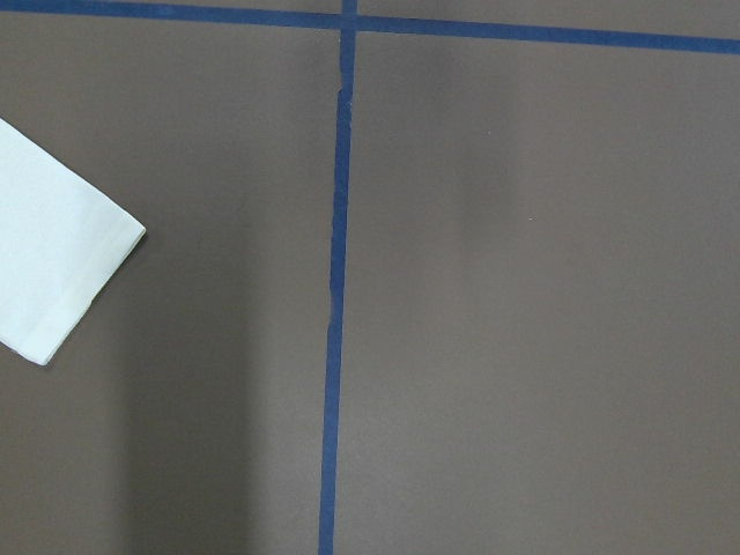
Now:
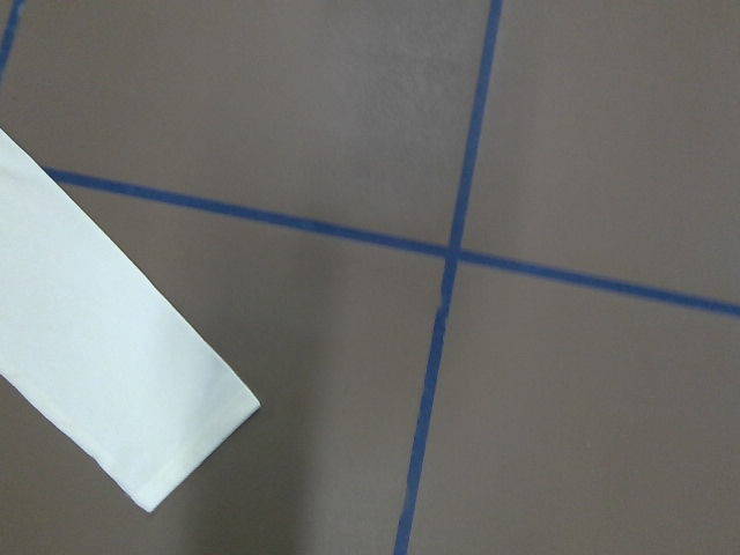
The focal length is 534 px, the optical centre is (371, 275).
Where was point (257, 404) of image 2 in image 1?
[142, 228]
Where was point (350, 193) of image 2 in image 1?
out of view
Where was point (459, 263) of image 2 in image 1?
[358, 33]
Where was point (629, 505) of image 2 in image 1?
[579, 283]
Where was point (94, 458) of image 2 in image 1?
out of view
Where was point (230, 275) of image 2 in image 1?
[84, 84]
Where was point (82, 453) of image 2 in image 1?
out of view
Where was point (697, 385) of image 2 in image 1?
[647, 141]
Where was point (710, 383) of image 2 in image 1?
[661, 136]
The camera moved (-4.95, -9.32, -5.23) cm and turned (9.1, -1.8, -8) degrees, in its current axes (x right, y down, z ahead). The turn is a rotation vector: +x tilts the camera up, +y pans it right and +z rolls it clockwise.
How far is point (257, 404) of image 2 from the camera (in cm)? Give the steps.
Match in image 1: (142, 228)
Lens distortion: small
Without the rotation = (142, 228) rotated by (-9.1, 1.8, 8) degrees = (166, 283)
Shift in y = 283 - 404 = -121 px
Pixels from centre = 283 - 275 = 8 px
Depth = (focal length × move down - pixels from centre × move ahead) / shift = (534 × (-9.32) - 8 × (-5.23)) / (-121) = (-4976.88 - (-41.84)) / (-121) = -4935.04 / (-121) = 40.8 cm
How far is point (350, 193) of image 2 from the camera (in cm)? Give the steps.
Match in image 1: out of view, so can't triangulate
Depth ≈ 43.7 cm
